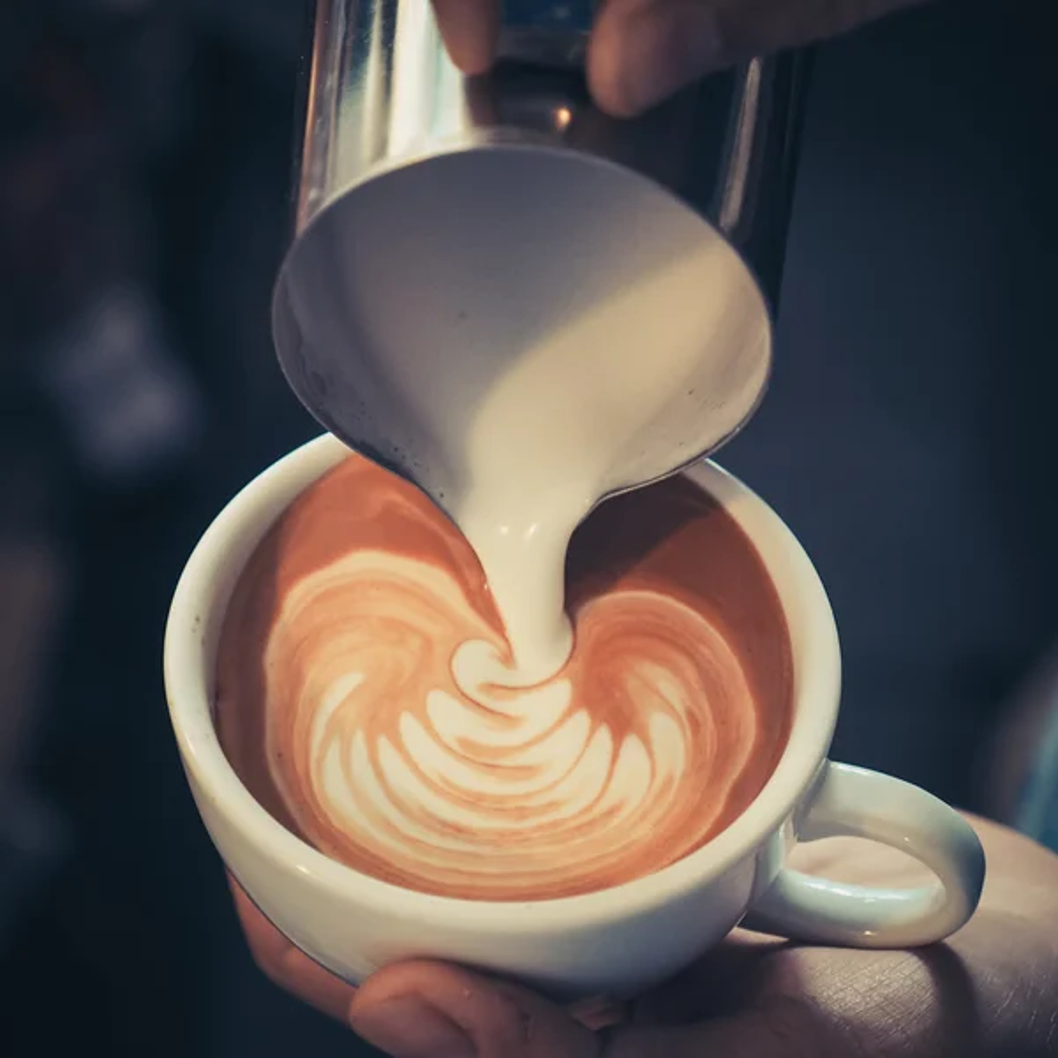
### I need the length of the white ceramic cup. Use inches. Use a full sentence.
In the real world, the longest dimension of the white ceramic cup is about 4.8 in.

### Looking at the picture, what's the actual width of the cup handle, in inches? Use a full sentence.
To grasp the cup handle, the gripper must open about 1.5 in.

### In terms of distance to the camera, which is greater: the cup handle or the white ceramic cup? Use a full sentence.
Checking the cup handle against the white ceramic cup, the farther from the camera turns out to be the cup handle.

